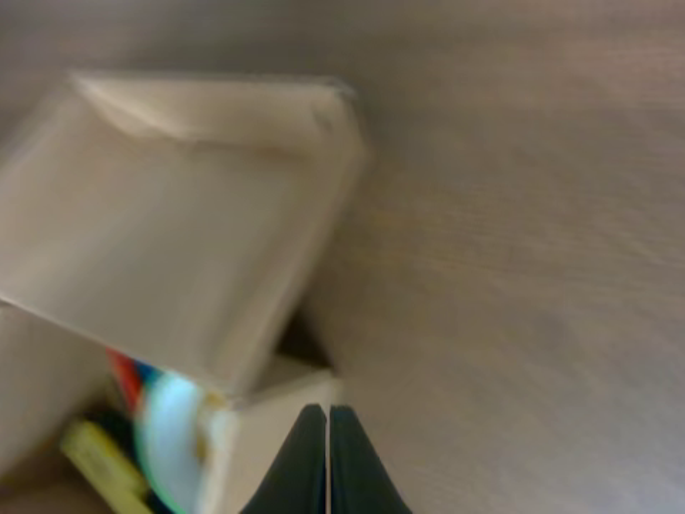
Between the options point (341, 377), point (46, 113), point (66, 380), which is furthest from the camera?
point (46, 113)

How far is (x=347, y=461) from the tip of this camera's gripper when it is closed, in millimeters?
27

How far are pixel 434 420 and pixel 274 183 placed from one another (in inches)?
6.27

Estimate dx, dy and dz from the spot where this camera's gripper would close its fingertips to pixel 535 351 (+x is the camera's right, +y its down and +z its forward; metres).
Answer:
(0.098, 0.012, 0.135)

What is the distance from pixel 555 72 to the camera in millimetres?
238

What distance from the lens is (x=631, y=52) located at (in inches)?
8.85

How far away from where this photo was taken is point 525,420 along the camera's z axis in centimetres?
22.9

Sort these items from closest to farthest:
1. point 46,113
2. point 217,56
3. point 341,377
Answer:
point 341,377 → point 217,56 → point 46,113

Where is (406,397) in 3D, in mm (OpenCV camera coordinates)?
(35, 77, 255)

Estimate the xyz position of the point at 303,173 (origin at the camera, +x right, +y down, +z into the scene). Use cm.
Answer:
(-2.3, -4.9, 27.0)

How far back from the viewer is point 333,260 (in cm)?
28.1

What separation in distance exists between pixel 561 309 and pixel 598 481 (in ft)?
0.261

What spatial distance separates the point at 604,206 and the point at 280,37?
8.97 inches

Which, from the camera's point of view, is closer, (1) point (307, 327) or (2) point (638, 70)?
(2) point (638, 70)

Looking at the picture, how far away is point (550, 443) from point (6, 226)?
1.058 feet

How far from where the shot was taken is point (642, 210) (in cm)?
21.7

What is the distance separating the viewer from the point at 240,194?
0.272 metres

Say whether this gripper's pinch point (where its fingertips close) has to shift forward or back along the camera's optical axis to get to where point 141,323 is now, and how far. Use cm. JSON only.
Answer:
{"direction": "forward", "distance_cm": 13.5}

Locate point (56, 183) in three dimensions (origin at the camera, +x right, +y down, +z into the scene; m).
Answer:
(-0.182, -0.047, 0.287)

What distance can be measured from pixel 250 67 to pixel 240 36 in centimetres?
2.8

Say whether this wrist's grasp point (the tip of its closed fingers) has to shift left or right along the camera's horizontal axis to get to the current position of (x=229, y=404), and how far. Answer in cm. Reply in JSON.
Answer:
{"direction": "left", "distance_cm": 4.6}

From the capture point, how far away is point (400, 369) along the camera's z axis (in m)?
0.258

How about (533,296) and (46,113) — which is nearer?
(533,296)

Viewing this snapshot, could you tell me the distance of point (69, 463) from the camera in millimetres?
326

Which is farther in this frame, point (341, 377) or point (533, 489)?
point (341, 377)

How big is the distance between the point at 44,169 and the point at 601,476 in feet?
1.152

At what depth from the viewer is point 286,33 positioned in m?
0.312
